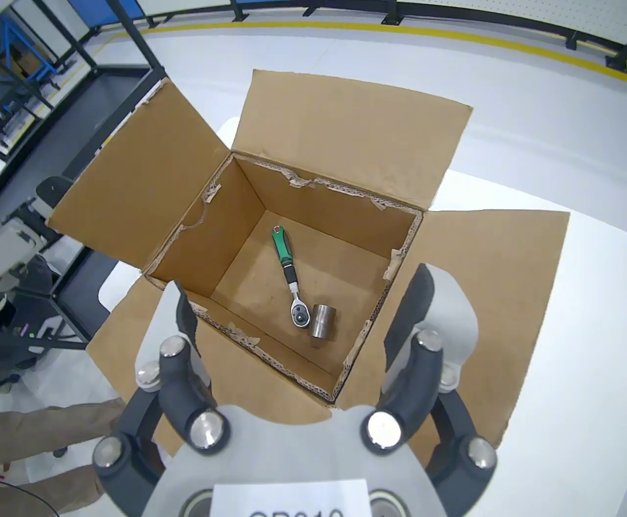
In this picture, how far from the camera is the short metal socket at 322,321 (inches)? Approximately 14.6in.
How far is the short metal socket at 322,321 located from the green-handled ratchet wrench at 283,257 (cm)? Approximately 13.4cm.
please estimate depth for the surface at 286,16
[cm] Approximately 207.4cm.
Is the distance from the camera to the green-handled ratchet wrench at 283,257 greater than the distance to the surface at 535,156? No.
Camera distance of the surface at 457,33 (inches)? Approximately 61.8in.
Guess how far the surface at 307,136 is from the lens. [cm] Approximately 33.1cm.
